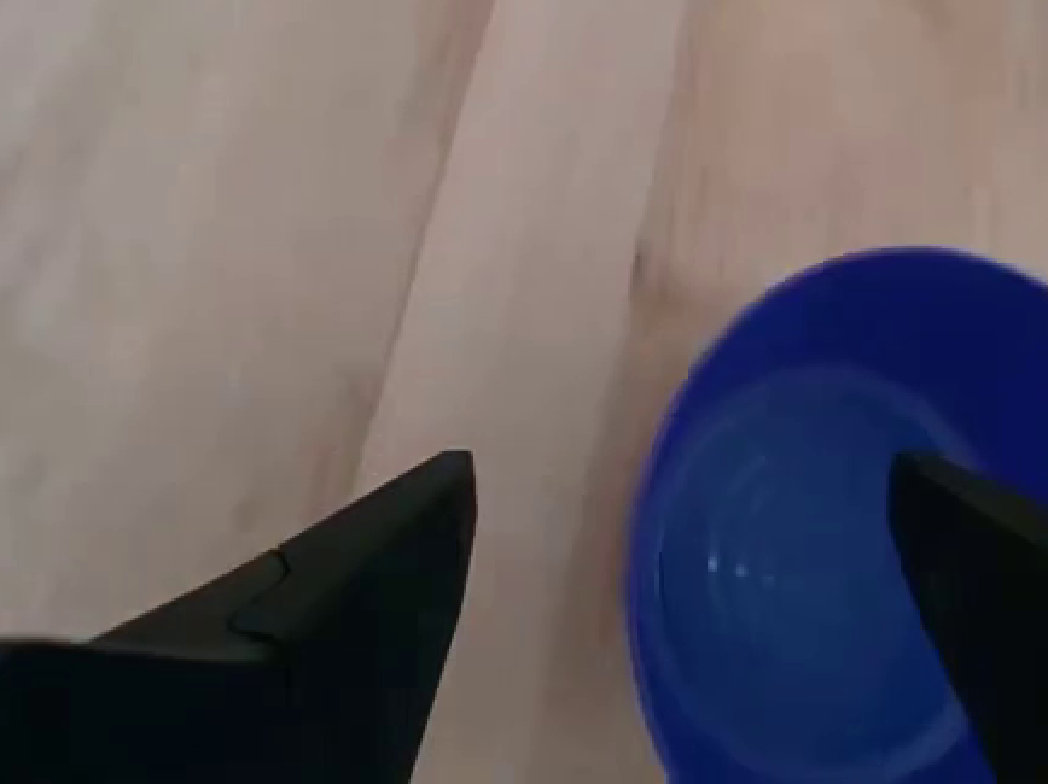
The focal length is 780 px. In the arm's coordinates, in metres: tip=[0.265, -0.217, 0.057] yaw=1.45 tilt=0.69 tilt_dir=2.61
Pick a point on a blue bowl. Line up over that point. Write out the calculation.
Blue bowl: at (913, 350)
Where the gripper would land: (569, 521)
Error right in the image ≈ 0.081 m
Error up in the image ≈ 0.041 m
Image right, in the arm's axes = (cos(yaw), sin(yaw)) = (cos(1.45), sin(1.45)) = (0.121, 0.993)
Image up, in the arm's axes = (-sin(yaw), cos(yaw)) = (-0.993, 0.121)
Move = error right × image right + error up × image up = 0.081 × (0.121, 0.993) + 0.041 × (-0.993, 0.121) = (-0.031, 0.085) m
Goal = tip + move = (0.265, -0.217) + (-0.031, 0.085) = (0.234, -0.132) m
Length of the move = √((-0.031)² + 0.085²) = 0.090 m
Already lined up (within 0.02 m)? 0.090 ≥ 0.02, so no
